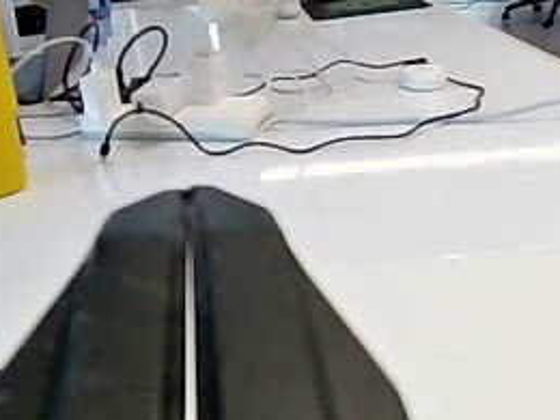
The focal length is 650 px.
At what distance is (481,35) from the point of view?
3.633 feet

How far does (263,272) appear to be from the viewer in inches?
2.95

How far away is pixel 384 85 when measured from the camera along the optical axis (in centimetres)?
87.6

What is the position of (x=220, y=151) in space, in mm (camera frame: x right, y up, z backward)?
(-64, 63, -698)

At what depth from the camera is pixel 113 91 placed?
30.71 inches

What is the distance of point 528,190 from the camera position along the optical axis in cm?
56.3

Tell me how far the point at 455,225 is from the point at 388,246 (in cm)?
5.8

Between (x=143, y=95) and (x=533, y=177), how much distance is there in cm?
39.5

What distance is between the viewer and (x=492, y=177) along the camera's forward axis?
0.590 meters

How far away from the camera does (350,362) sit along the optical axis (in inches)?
2.68

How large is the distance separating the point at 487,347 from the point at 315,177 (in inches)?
10.50

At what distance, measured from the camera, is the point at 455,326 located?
0.400 meters

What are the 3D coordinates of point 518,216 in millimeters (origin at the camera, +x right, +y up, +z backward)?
(173, -4, -524)

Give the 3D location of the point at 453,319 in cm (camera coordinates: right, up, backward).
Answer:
(9.8, -6.3, -40.7)

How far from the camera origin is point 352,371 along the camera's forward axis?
6.7cm
